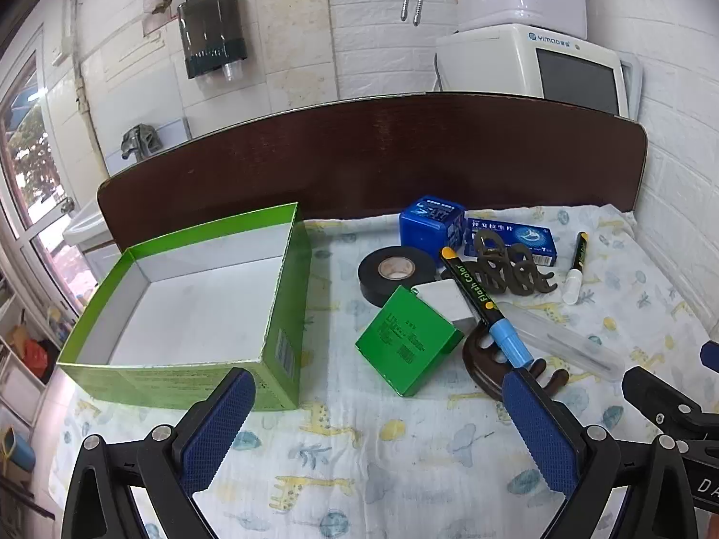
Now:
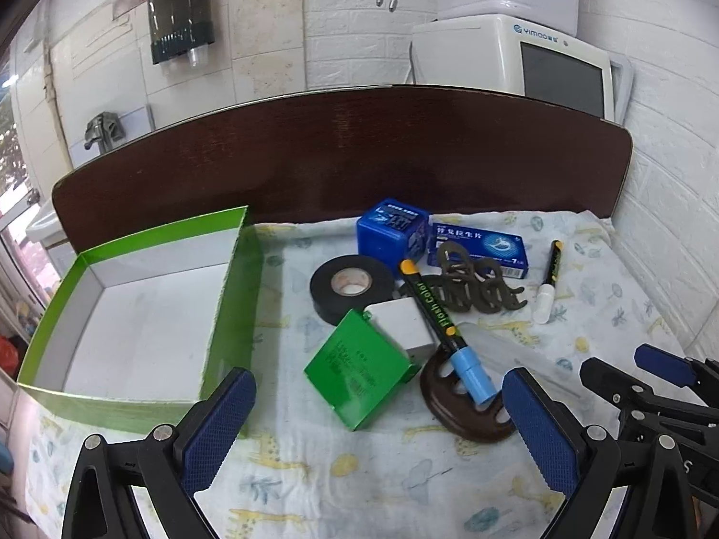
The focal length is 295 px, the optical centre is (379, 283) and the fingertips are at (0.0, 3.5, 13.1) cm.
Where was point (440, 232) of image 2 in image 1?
[475, 225]
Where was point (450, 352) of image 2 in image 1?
[489, 325]
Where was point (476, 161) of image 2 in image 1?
[504, 160]
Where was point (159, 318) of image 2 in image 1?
[209, 306]
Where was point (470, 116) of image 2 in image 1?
[497, 119]
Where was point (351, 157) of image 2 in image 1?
[392, 158]
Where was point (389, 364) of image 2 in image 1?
[436, 332]
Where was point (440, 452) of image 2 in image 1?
[483, 417]
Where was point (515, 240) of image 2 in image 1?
[544, 231]
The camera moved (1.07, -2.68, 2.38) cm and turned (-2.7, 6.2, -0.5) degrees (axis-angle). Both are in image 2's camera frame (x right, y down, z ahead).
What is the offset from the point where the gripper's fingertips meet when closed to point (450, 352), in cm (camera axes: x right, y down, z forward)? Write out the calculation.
In image 1: (489, 325)
Lens distortion: small
Corrected for the turn = (489, 325) rotated by (2.7, -6.2, 0.5) degrees = (453, 311)
Parallax in y = 311 - 352 = -41 px
Pixels from centre = 311 - 283 = 28 px
Depth = (focal length * move down - pixels from centre * move ahead) / parallax = (295 * (-2.68) - 28 * 2.38) / (-41) = (-790.6 - 66.64) / (-41) = -857.24 / (-41) = 20.9 cm
Right of the camera: about 5.2 cm
Down from the camera: about 5.1 cm
From the fingertips = (right, down, depth) - fingertips = (5.2, 5.1, 20.9) - (0.0, 3.5, 13.1) = (5.2, 1.6, 7.8) cm
Would the fingertips close on that exact spot? no
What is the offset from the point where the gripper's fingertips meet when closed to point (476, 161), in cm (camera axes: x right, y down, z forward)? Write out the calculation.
In image 1: (504, 160)
Lens distortion: too large to triangulate
Depth: about 28.6 cm
Right of the camera: about 10.4 cm
Down from the camera: about -13.2 cm
From the fingertips = (right, down, depth) - fingertips = (10.4, -13.2, 28.6) - (0.0, 3.5, 13.1) = (10.4, -16.7, 15.5) cm
Would the fingertips close on that exact spot? no
